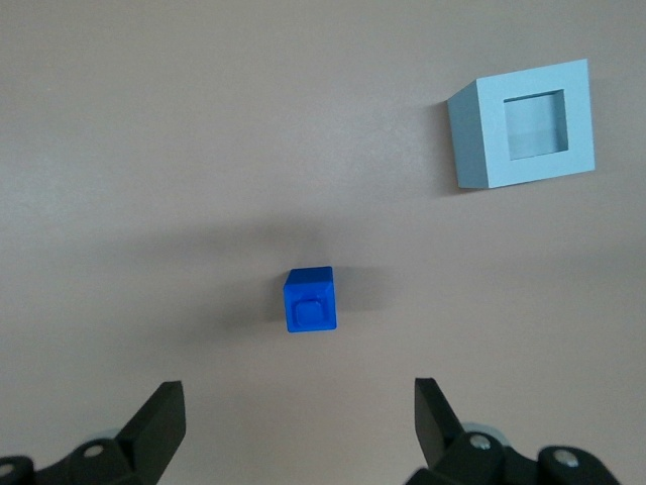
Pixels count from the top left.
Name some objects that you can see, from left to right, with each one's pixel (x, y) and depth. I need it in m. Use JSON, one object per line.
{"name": "blue cube", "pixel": [309, 295], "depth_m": 0.350}
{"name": "light blue square block", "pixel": [531, 124], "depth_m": 0.331}

